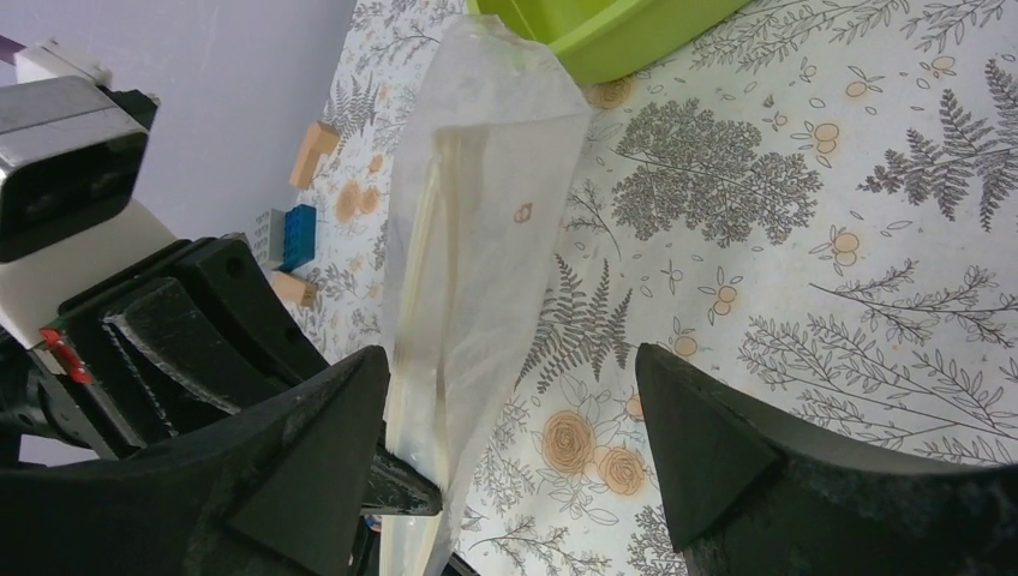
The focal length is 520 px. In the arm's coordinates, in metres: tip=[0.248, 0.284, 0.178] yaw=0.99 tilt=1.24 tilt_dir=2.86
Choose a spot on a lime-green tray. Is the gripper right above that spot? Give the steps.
Lime-green tray: pixel (609, 36)
Where the gripper would land: (723, 388)
Gap right in the image ≈ -0.018 m
Gap up in the image ≈ 0.190 m
Image right, in the arm's axes = (cos(yaw), sin(yaw)) = (cos(0.99), sin(0.99)) = (0.549, 0.836)
Image up, in the arm's axes = (-sin(yaw), cos(yaw)) = (-0.836, 0.549)
Move = gap right * image right + gap up * image up = -0.018 * (0.549, 0.836) + 0.190 * (-0.836, 0.549) = (-0.169, 0.089) m
New position = tip + move = (0.248, 0.284) + (-0.169, 0.089) = (0.079, 0.373) m
Length of the move = sqrt((-0.169)^2 + 0.089^2) = 0.191 m
Lined up (within 0.02 m)? 0.191 >= 0.02, so no
